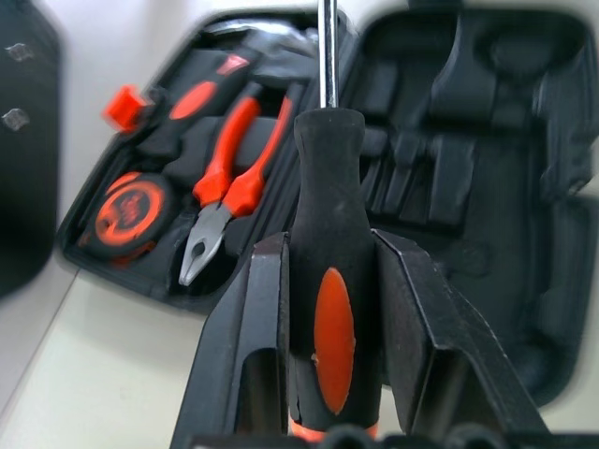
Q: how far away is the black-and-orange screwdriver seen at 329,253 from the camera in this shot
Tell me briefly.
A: Roughly 8 centimetres from the viewpoint.
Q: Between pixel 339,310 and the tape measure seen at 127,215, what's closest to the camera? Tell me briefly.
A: It looks like pixel 339,310 is nearer.
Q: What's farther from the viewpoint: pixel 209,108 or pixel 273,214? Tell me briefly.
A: That's pixel 209,108.
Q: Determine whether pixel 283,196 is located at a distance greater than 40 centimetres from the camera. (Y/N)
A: N
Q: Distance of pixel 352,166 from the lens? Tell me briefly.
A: Depth: 9 centimetres.
